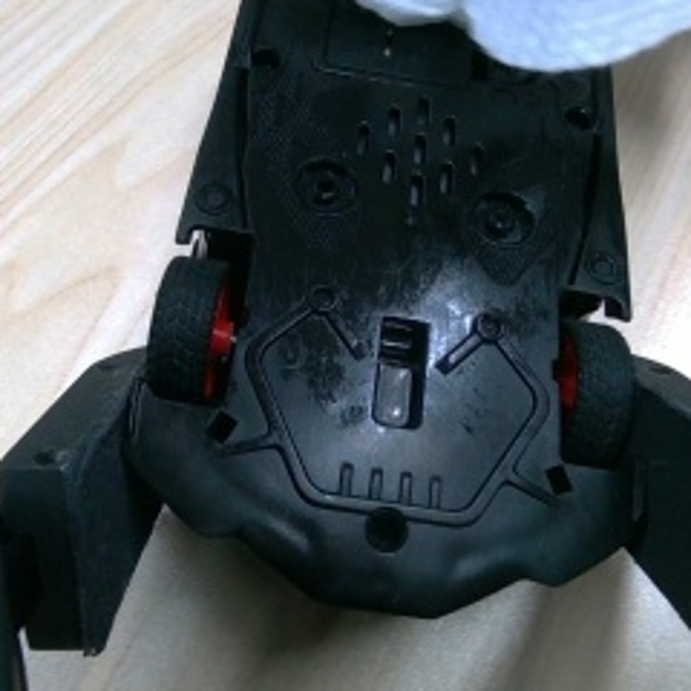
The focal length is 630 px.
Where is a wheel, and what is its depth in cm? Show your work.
Pixel: (191, 344)
Edge pixels: (178, 401), (206, 260)
Size in pixels = √((206 - 178)² + (401 - 260)²) = 144 px
Actual size ≈ 1.8 cm
Distance from the camera = focal length × actual size / size in pixels = 630 × 1.8 / 144 = 7.9 cm
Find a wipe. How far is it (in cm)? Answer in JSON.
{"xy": [542, 35], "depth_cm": 8.8}
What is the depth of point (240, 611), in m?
0.10
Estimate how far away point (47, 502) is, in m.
0.06
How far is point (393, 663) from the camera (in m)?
0.09
